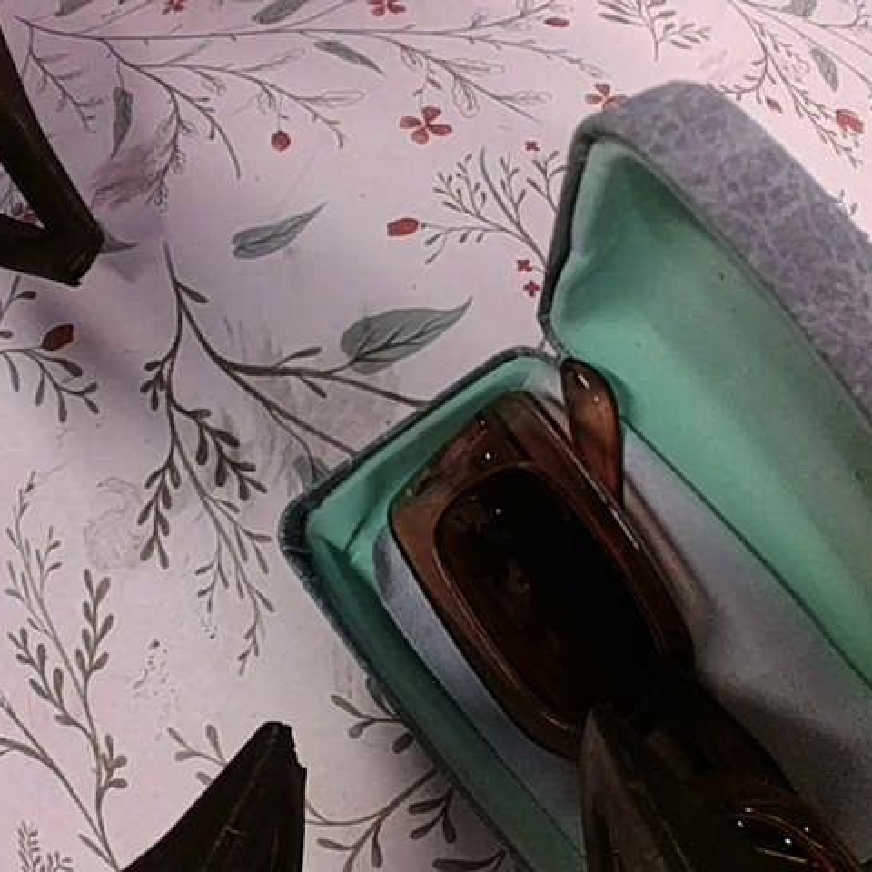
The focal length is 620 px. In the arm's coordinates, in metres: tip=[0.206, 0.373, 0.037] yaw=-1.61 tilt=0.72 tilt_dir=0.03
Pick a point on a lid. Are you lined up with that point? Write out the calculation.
Lid: pixel (816, 355)
Where the gripper would land if lowered vertically: (446, 726)
Error right in the picture ≈ 0.039 m
Error up in the picture ≈ 0.045 m
Picture right, in the arm's axes = (cos(yaw), sin(yaw)) = (cos(-1.61), sin(-1.61)) = (-0.039, -0.999)
Picture up, in the arm's axes = (-sin(yaw), cos(yaw)) = (0.999, -0.039)
Move = error right × picture right + error up × picture up = 0.039 × (-0.039, -0.999) + 0.045 × (0.999, -0.039) = (0.043, -0.041) m
Target = tip + move = (0.206, 0.373) + (0.043, -0.041) = (0.249, 0.332) m
Length of the move = √(0.043² + (-0.041)²) = 0.059 m
Lined up (within 0.02 m)? 0.059 ≥ 0.02, so no
